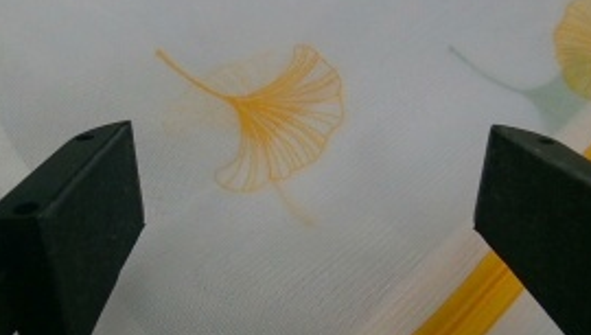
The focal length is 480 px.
How much greater is the camera distance to the cloth at <307, 33> than to the zipper at <491, 285>?
[A] 2.5 inches
[B] 1.4 inches
[C] 0.8 inches
[D] 4.4 inches

B

Which is closer: the spot at <508, 88>, the spot at <112, 283>?
[A] the spot at <508, 88>
[B] the spot at <112, 283>

B

What's the spatial distance between the zipper at <491, 285> and the cloth at <307, 33>?
[A] 8.0 inches
[B] 3.8 inches

B

Camera-to-spot at <576, 82> range?
[A] 3.0 inches
[B] 1.4 inches
[C] 14.0 inches
[D] 6.5 inches

D

